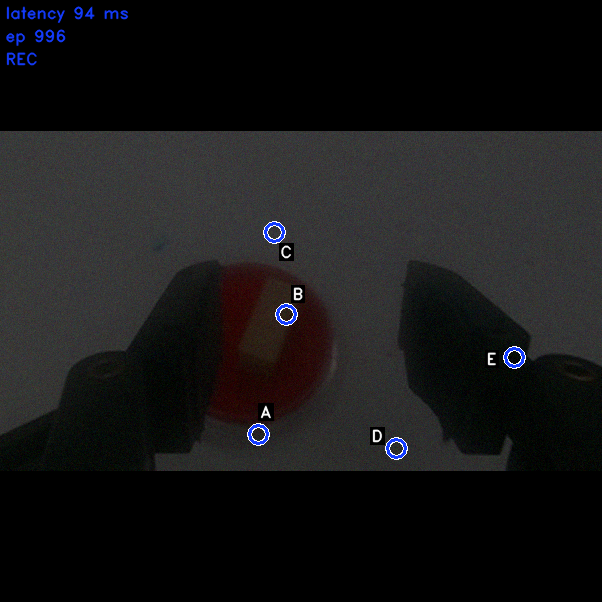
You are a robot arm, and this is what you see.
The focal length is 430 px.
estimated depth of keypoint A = 18.5cm
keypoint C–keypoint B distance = 7.3cm
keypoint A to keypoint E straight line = 13.1cm
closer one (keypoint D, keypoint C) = keypoint D
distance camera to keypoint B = 17.9cm
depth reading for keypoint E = 7.6cm
